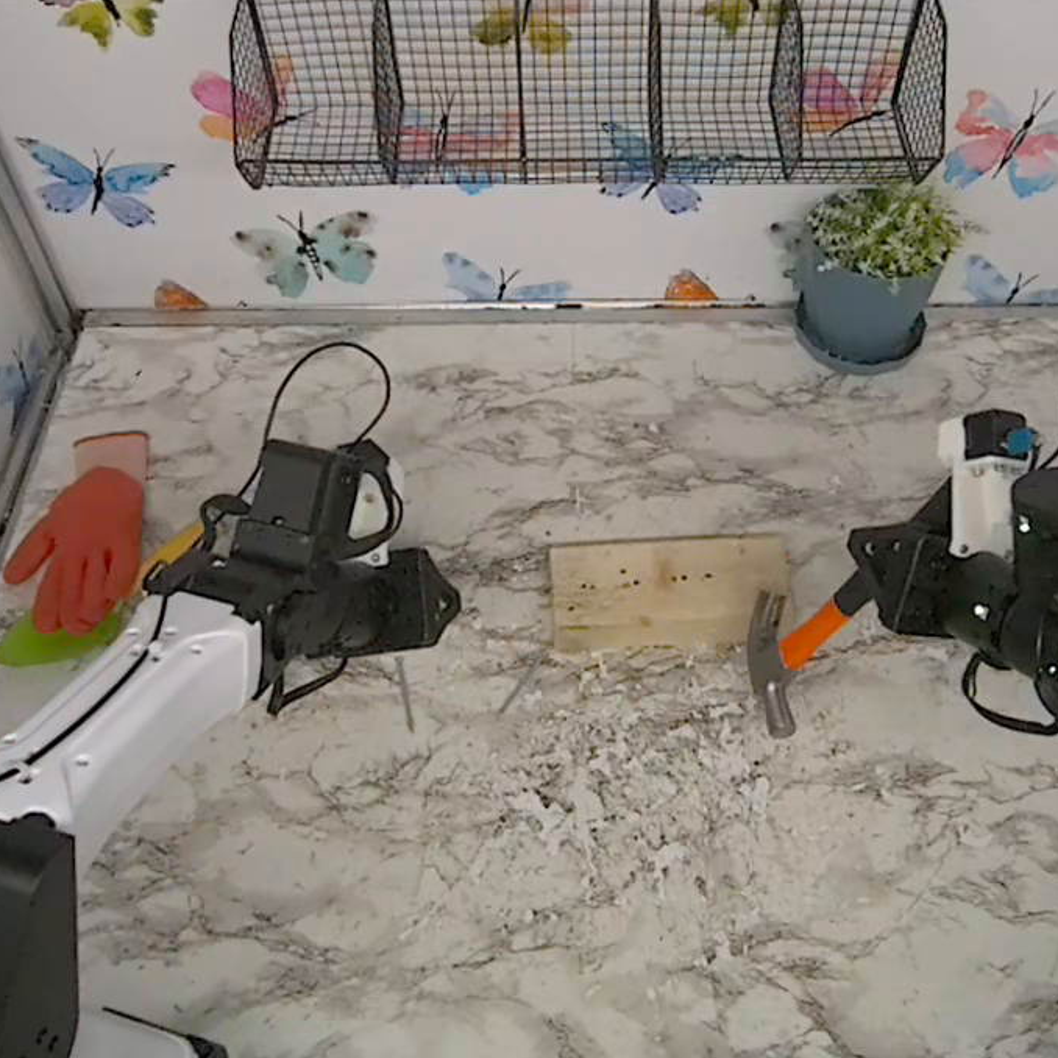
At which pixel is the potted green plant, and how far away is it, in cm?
(877, 253), 109.1 cm
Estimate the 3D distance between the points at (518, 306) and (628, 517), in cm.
31.6
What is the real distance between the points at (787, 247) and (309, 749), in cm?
68.8
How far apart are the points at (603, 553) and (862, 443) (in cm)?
29.7
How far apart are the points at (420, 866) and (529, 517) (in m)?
0.32
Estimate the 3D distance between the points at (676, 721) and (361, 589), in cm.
31.8
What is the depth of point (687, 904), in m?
0.86
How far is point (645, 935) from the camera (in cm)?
84.6
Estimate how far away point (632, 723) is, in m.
0.95
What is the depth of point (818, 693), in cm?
96.4
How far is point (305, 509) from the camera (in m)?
0.69
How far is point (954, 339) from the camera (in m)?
1.22
